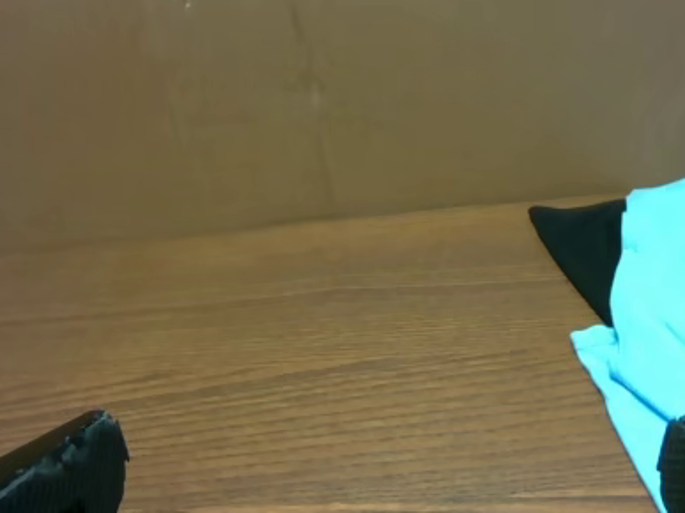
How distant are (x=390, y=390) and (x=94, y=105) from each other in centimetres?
44.3

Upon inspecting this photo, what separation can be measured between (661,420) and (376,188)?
15.23 inches

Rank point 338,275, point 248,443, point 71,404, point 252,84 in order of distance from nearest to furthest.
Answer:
point 248,443
point 71,404
point 338,275
point 252,84

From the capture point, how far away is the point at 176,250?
643mm

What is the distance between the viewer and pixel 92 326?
525 mm

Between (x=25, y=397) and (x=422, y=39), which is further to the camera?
(x=422, y=39)

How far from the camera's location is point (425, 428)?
34.7 centimetres

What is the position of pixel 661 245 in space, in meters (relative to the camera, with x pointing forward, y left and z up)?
(0.467, -0.272, 0.010)

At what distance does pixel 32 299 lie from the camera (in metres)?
0.59

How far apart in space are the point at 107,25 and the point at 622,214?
533 mm

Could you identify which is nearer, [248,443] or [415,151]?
[248,443]

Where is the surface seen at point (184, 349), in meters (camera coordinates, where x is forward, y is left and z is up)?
(0.466, 0.122, -0.073)

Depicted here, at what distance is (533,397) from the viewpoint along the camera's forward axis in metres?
0.35

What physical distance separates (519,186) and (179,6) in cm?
39.0

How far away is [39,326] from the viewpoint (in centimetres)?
53.8

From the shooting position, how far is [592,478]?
29.3cm

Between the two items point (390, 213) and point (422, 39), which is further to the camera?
point (390, 213)

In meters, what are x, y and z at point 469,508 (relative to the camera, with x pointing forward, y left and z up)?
(0.292, -0.066, -0.128)

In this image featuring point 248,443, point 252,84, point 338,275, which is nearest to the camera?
point 248,443

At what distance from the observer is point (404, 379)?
1.277 feet

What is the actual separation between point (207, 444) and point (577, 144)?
0.46m

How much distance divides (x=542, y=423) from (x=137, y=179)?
50.5 cm

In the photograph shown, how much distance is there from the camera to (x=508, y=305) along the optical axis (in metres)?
0.44
